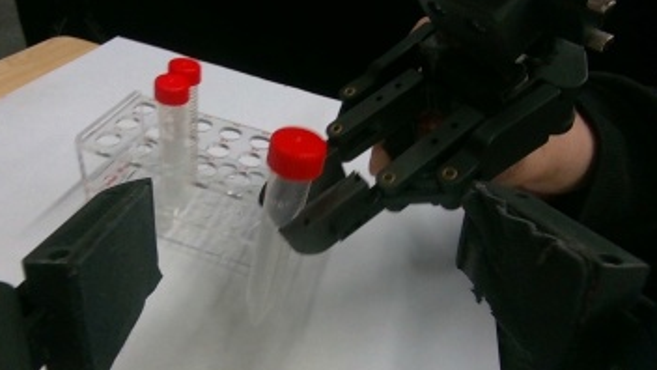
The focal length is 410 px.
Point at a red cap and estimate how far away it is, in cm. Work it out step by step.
Pixel: (295, 152)
Opposite edges: (269, 148), (324, 158)
Apparent span = sqrt((324 - 269)**2 + (158 - 148)**2) = 56 px
Physical span ~ 2.0 cm
Distance from the camera = focal length * physical span / apparent span = 410 * 2.0 / 56 = 14.6 cm
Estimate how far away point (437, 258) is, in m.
0.333
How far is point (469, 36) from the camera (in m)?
0.161
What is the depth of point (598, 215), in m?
0.223
